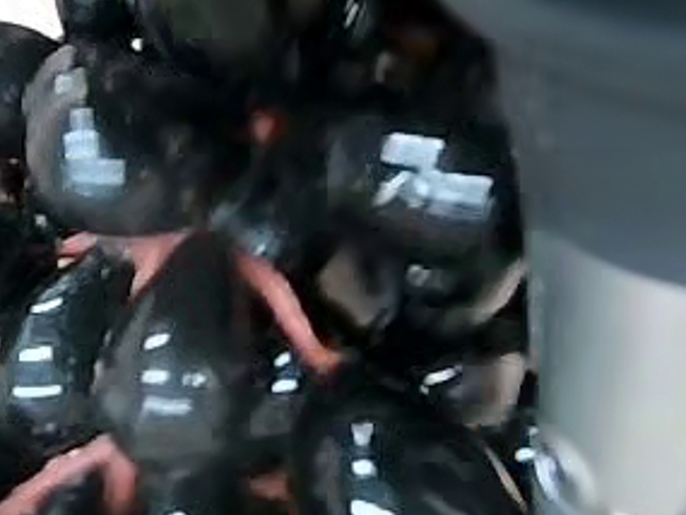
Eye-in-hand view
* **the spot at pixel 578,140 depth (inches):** 2.3
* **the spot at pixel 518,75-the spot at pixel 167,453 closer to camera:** spot at pixel 518,75
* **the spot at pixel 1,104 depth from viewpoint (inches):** 3.9
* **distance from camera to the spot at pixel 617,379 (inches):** 2.8
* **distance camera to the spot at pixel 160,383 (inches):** 3.4
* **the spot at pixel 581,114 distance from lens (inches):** 2.2
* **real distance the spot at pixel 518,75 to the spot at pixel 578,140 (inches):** 0.3
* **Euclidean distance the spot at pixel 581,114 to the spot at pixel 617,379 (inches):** 1.0
